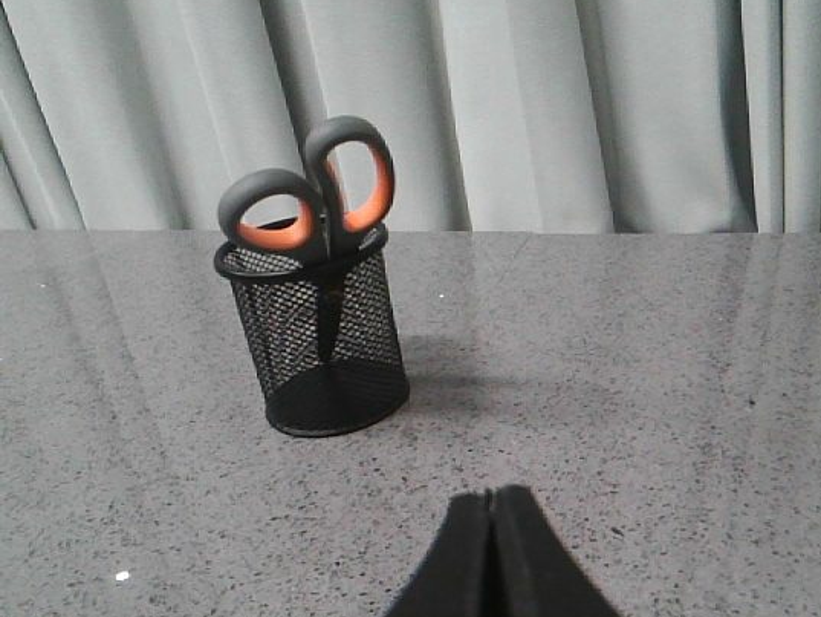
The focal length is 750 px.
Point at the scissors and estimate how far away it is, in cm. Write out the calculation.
Pixel: (321, 235)
Opposite edges: (247, 248), (389, 153)
Size in pixels = √((389 − 247)² + (248 − 153)²) = 171 px
True size ≈ 7.5 cm
Distance from the camera = focal length × true size / size in pixels = 750 × 7.5 / 171 = 32.9 cm
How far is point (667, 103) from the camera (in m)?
0.622
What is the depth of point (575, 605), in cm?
8.0
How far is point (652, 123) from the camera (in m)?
0.635
